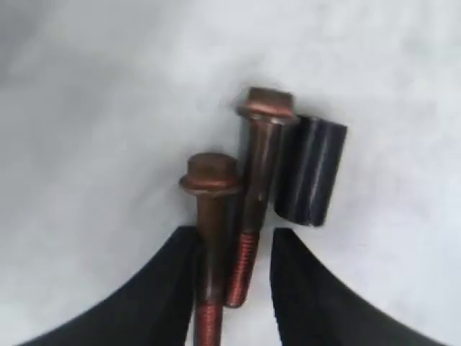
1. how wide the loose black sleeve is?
Approximately 16 millimeters.
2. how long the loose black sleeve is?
Approximately 32 millimeters.
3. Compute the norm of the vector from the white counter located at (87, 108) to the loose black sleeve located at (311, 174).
Approximately 66 millimeters.
